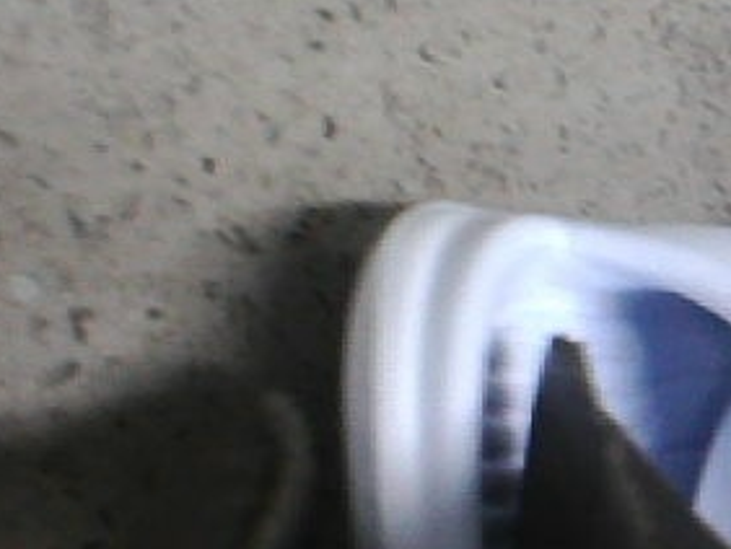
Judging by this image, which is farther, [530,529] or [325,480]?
[325,480]

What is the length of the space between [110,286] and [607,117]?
9.0cm

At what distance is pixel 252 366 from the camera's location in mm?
141

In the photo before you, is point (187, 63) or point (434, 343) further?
point (187, 63)

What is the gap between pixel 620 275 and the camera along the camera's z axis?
0.147 metres

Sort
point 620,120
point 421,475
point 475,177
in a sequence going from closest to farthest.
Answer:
point 421,475 < point 475,177 < point 620,120

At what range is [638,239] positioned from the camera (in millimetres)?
146

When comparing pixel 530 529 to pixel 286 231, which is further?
pixel 286 231

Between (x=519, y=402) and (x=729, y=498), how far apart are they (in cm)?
4.6

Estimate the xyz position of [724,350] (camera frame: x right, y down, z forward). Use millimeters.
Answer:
(46, 10, 160)

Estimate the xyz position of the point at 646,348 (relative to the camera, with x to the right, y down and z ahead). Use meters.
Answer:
(0.035, 0.009, 0.156)

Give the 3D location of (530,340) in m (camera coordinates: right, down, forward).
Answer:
(0.018, 0.007, 0.136)

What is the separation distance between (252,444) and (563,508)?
2.7cm

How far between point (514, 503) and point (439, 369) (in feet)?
0.051

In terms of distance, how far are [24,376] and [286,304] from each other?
32mm

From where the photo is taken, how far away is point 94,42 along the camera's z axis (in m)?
0.136

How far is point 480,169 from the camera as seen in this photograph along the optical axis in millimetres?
170

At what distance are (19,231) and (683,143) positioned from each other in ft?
0.376

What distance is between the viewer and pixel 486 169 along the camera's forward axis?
171mm

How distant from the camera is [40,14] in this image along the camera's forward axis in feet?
0.434

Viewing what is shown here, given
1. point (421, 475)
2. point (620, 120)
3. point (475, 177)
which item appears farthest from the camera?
point (620, 120)

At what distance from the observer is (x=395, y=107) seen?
6.38 inches

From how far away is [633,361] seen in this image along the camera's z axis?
6.14 inches
